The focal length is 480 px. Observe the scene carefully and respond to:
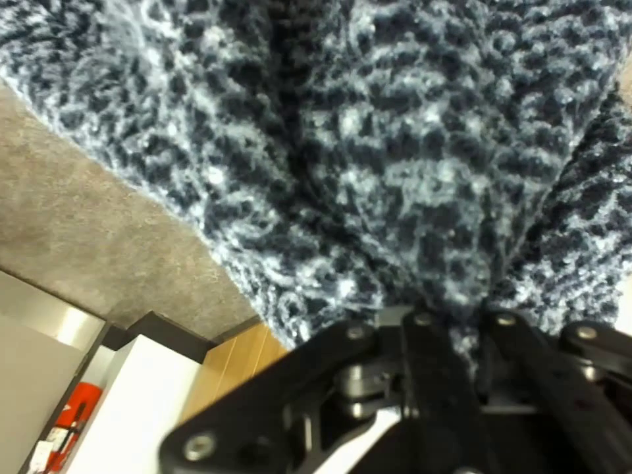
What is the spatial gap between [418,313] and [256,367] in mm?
2218

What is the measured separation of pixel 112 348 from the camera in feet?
9.137

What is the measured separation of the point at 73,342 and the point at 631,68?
9.173ft

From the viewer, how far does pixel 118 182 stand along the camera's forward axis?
1927 millimetres

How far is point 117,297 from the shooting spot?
2.697 m

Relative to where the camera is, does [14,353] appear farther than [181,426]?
Yes

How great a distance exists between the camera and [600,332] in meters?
0.115

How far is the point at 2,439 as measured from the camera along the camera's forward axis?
2364mm

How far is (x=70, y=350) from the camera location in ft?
8.806

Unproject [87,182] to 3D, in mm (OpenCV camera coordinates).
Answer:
(-903, -218, 1973)

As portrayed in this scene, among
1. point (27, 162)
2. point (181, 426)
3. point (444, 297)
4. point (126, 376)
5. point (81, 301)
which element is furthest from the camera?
point (81, 301)

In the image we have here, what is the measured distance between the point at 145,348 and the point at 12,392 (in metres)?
0.630

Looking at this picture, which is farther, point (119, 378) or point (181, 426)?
point (119, 378)

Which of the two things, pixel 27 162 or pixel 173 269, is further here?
pixel 173 269

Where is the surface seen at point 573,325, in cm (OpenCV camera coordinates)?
(6.5, 2.2, 11.8)

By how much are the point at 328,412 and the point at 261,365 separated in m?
2.171

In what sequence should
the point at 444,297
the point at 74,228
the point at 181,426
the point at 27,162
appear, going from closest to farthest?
the point at 181,426 < the point at 444,297 < the point at 27,162 < the point at 74,228

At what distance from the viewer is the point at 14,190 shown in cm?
213.3

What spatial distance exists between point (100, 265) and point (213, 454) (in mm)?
2612

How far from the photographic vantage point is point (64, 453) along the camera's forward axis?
233.1cm

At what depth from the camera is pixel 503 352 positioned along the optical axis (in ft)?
0.361

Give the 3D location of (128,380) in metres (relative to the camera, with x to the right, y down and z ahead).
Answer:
(-0.952, 0.732, 2.526)

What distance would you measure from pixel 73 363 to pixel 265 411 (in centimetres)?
294.3
